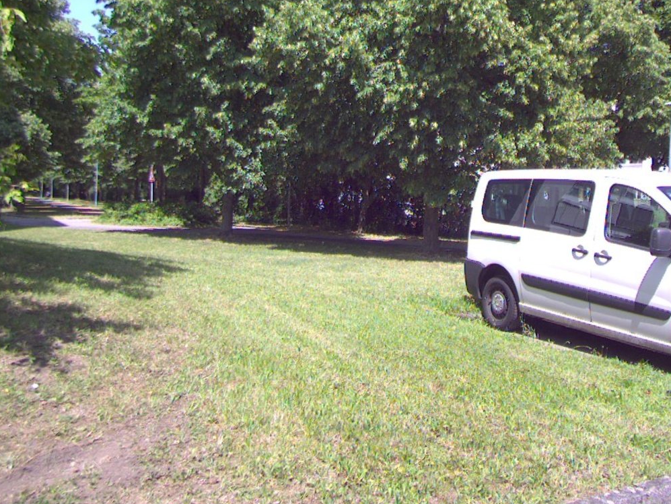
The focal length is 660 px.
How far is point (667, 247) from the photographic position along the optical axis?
5.85m

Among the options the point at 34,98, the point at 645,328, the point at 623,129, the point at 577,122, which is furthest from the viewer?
the point at 34,98

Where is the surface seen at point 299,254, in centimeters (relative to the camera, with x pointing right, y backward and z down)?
(-80, -1508, 4)

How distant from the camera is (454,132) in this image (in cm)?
1436

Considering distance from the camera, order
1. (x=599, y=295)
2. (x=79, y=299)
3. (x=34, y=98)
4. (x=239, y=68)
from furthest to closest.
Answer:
(x=34, y=98) → (x=239, y=68) → (x=599, y=295) → (x=79, y=299)

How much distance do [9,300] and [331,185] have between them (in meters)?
31.1

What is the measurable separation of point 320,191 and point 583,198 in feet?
95.5

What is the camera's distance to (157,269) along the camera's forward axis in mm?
8037

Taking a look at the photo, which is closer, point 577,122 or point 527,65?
point 527,65

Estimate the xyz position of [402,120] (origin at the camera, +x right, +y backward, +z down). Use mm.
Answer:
(1535, -14829, -2864)

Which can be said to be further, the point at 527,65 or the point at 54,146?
the point at 54,146

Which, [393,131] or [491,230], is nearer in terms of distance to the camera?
[491,230]

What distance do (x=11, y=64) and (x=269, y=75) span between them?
13029 millimetres

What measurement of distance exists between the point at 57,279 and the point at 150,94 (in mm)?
14318

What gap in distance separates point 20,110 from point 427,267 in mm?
28034

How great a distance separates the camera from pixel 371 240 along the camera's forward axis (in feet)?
68.2

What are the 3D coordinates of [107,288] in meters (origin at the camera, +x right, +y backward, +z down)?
(-2.14, -6.39, 0.32)

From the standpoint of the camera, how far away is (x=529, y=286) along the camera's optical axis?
7.55 m

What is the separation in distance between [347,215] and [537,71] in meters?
18.9

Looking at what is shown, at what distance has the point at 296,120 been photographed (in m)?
19.3

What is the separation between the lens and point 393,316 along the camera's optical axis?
7175mm

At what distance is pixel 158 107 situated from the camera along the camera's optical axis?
22021 millimetres

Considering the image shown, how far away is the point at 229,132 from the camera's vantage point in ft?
62.2
